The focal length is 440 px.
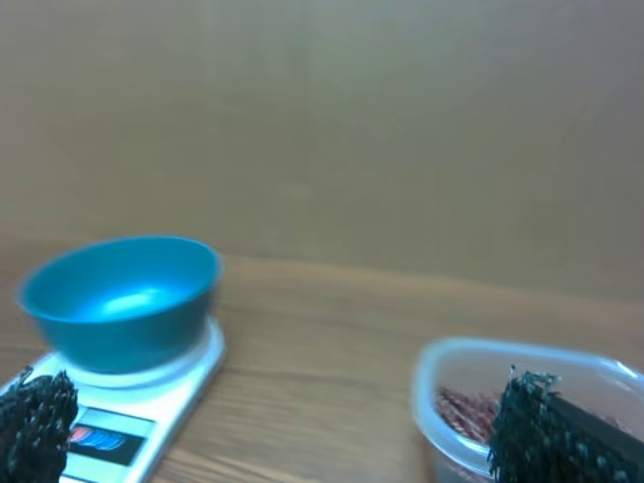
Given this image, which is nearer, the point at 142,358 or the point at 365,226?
the point at 142,358

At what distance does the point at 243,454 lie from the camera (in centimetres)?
32.7

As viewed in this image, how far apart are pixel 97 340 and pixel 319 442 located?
187 millimetres

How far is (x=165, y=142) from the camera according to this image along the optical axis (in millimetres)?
650

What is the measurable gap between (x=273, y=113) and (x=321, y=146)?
81 millimetres

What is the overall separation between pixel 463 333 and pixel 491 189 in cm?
19.3

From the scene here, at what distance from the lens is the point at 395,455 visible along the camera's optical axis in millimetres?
333

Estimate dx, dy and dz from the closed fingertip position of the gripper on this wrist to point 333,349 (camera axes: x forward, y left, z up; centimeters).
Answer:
(36.2, -1.8, -7.8)

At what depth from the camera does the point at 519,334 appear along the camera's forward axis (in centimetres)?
49.3

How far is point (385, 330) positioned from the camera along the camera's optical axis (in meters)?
0.493

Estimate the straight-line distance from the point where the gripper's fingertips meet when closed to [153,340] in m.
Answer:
0.272

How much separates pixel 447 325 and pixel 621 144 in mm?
286

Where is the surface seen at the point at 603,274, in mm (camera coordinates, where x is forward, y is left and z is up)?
(577, -355, -41)

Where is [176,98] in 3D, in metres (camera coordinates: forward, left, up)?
(0.620, 0.213, 0.209)

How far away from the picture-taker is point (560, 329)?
1.653 ft

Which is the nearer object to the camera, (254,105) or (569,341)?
(569,341)

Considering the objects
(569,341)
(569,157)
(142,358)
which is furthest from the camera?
(569,157)

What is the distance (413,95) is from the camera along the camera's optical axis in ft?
1.798

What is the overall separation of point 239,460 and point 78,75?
61.5 cm

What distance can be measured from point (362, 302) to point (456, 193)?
18.8cm

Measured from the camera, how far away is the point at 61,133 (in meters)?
0.689

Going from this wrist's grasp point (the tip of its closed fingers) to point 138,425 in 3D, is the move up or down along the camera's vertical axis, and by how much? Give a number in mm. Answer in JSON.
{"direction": "down", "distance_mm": 105}

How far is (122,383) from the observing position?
342mm

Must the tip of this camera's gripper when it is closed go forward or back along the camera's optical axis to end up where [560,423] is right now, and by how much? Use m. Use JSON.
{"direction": "back", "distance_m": 0.017}

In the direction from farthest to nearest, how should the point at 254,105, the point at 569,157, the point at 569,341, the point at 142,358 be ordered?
1. the point at 254,105
2. the point at 569,157
3. the point at 569,341
4. the point at 142,358

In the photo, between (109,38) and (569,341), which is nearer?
(569,341)

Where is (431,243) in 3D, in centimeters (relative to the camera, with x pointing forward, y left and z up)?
(61.3, -14.9, -0.3)
